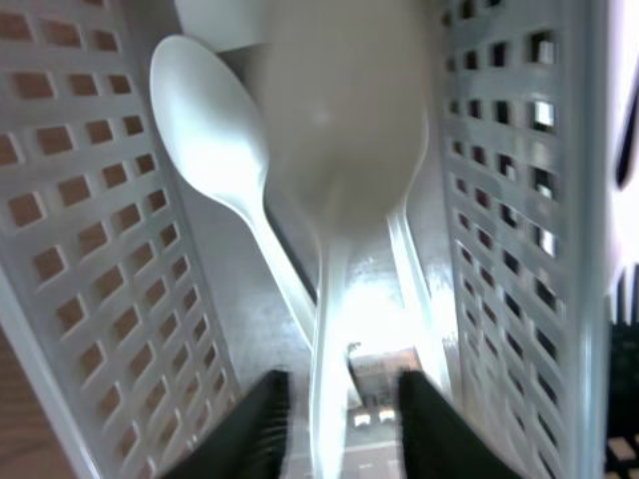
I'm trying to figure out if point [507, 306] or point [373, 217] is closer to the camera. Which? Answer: point [507, 306]
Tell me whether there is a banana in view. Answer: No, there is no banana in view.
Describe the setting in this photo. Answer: Inside a pale basket with perforated sides
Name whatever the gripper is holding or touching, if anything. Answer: Nothing clearly; a white utensil handle is between its jaws
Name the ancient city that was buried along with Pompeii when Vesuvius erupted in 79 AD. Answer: Herculaneum
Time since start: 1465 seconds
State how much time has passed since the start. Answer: 1465 seconds have passed since the start.
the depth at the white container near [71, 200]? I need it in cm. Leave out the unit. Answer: 11.3
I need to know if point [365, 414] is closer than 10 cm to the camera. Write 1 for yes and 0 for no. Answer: 0
